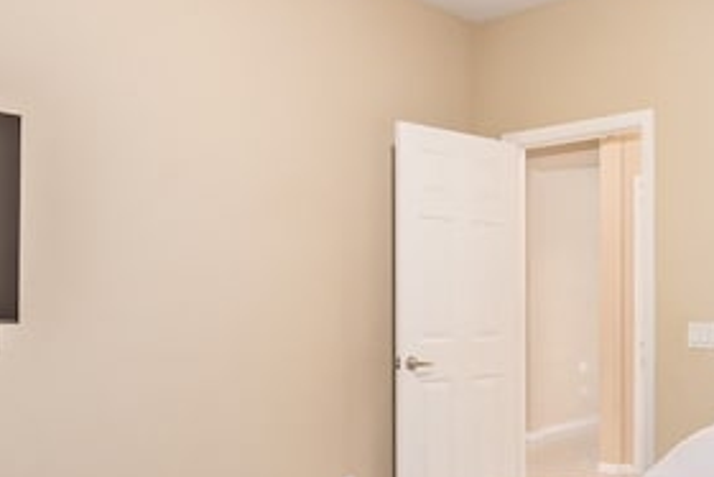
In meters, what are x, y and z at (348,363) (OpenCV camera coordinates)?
(-0.03, 0.58, 3.64)

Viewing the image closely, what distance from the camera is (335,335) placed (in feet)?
11.8

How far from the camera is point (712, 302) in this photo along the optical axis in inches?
128

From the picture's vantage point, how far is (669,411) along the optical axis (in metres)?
3.35

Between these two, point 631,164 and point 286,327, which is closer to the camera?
point 286,327

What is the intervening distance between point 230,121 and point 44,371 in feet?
3.92

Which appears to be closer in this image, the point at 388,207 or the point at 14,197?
the point at 14,197

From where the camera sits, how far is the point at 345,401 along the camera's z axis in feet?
11.9

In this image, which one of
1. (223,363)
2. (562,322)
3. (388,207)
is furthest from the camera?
(562,322)

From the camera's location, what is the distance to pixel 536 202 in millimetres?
6996

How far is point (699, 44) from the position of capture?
341 centimetres

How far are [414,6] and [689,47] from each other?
4.57ft

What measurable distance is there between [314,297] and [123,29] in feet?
4.18

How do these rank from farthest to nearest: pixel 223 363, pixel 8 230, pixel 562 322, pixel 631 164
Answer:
pixel 562 322 → pixel 631 164 → pixel 223 363 → pixel 8 230

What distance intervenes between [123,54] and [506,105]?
1.99 m

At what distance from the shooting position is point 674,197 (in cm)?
343

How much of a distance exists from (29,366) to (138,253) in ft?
1.76

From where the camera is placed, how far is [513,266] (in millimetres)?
4067

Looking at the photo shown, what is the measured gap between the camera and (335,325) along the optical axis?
361cm

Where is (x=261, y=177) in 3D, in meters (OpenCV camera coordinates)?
(-0.37, -0.24, 3.41)

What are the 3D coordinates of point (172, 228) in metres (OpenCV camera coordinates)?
(-0.67, -0.02, 3.12)

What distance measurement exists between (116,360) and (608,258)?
383cm
